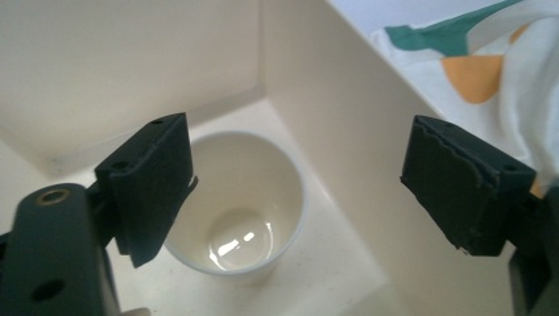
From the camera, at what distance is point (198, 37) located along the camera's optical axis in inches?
8.79

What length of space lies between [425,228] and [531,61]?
22.8 centimetres

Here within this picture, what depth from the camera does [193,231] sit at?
0.201m

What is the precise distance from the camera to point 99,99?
226 mm

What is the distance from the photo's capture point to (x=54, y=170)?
0.795 ft

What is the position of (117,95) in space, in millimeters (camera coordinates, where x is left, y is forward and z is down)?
(131, 230, -51)

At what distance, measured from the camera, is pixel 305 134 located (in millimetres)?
247

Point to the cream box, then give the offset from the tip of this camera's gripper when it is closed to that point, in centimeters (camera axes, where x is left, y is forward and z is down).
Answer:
(132,53), offset (11.3, 10.2, -7.3)

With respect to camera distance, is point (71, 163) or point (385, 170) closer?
point (385, 170)

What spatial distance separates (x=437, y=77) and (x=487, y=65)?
58mm

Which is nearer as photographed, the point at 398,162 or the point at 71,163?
the point at 398,162

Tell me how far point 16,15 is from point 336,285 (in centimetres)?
26.7

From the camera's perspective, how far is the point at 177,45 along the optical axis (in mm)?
220

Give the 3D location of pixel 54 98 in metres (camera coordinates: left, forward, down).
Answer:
(0.166, 0.209, -0.044)

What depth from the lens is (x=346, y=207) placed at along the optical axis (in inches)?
9.11

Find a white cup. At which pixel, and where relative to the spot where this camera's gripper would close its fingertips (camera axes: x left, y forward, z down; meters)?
(240,211), offset (0.036, 0.120, 0.047)

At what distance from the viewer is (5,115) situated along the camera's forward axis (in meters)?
0.202

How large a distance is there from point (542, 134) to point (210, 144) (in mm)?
259

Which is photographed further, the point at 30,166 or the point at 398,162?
the point at 30,166
